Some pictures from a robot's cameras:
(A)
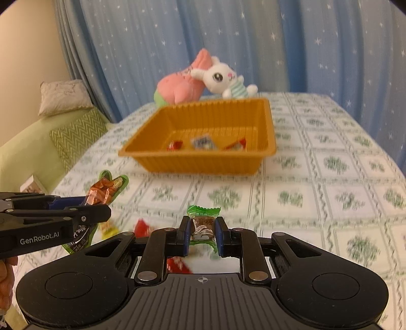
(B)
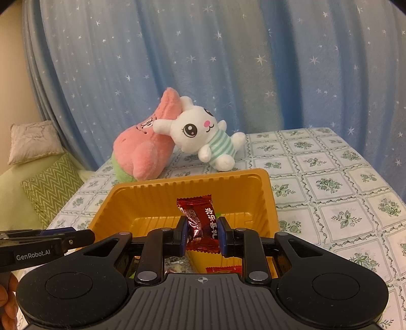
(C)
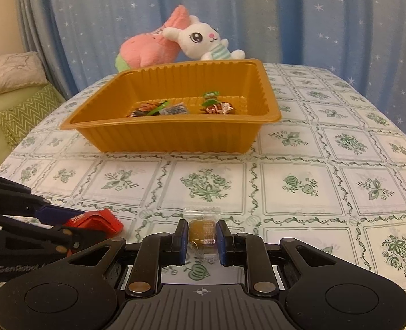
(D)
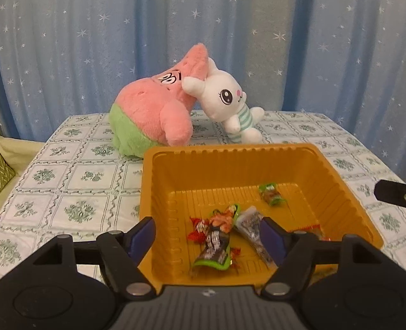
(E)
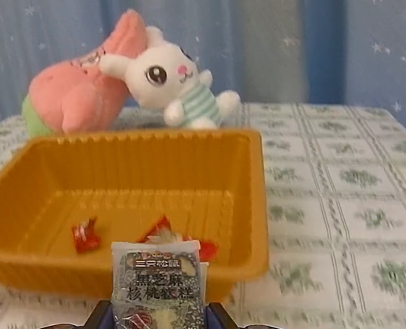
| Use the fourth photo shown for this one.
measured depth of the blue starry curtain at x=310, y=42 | 62 centimetres. |
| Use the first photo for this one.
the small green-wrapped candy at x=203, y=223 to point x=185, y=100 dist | 41 centimetres. |
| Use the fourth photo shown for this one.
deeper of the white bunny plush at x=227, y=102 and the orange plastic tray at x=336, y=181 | The white bunny plush. |
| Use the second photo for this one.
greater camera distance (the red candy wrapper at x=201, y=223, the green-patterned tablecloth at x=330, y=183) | The green-patterned tablecloth. |
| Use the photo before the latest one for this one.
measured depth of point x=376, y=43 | 57 centimetres. |
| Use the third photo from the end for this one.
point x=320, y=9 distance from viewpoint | 48 centimetres. |
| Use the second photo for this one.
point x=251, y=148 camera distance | 48 centimetres. |
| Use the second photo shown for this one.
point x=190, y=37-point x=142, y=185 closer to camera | Point x=142, y=185. |
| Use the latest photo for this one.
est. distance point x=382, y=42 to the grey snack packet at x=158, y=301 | 72 centimetres. |
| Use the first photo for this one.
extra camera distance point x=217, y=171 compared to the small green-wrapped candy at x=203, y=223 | 18 centimetres. |
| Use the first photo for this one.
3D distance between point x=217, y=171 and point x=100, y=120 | 125 centimetres. |
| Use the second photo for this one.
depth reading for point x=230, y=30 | 44 centimetres. |
